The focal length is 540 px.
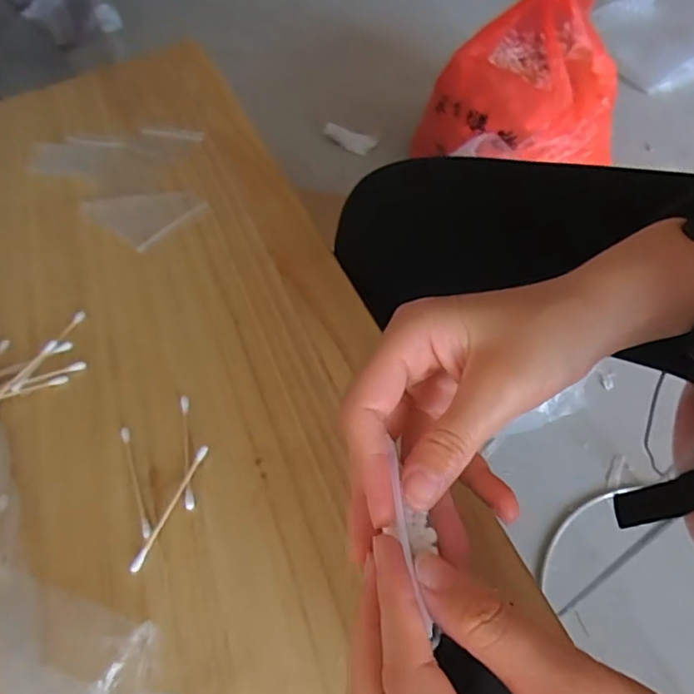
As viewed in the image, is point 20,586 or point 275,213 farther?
point 275,213

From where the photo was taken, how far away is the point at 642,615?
2.268ft

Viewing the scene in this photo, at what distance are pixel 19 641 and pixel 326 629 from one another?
0.463ft

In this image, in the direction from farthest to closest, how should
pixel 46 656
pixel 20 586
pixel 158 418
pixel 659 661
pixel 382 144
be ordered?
1. pixel 382 144
2. pixel 659 661
3. pixel 158 418
4. pixel 20 586
5. pixel 46 656

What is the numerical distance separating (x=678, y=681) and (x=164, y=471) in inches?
26.98

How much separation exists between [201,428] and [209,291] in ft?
0.36

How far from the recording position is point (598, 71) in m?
1.03

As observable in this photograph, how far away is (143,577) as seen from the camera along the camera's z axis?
0.27m

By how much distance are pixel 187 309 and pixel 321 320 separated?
97mm

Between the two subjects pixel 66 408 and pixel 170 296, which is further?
pixel 170 296

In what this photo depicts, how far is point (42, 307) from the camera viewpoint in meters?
0.39

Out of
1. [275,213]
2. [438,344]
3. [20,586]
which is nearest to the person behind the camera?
[438,344]

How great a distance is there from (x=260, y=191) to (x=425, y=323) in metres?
0.28

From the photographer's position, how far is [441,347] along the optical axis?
215 millimetres

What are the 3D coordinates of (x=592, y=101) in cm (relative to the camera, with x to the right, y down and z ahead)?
(44.2, -44.2, 98.3)

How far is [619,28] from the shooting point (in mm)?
1549

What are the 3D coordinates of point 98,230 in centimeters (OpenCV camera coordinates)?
(-19.7, -9.2, 43.2)

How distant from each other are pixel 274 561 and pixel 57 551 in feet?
0.37

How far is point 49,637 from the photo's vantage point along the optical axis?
0.823 feet

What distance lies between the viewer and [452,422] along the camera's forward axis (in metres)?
0.20

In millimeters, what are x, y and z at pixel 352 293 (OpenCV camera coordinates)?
(4, -36, 366)

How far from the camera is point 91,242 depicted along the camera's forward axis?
425 mm

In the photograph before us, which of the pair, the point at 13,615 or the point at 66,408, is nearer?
the point at 13,615
